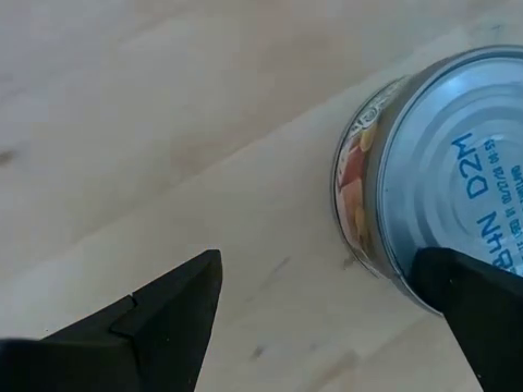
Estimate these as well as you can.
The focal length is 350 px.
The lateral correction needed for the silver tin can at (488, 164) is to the right.
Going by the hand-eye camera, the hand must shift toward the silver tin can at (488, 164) up.
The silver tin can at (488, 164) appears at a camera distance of 11 cm.
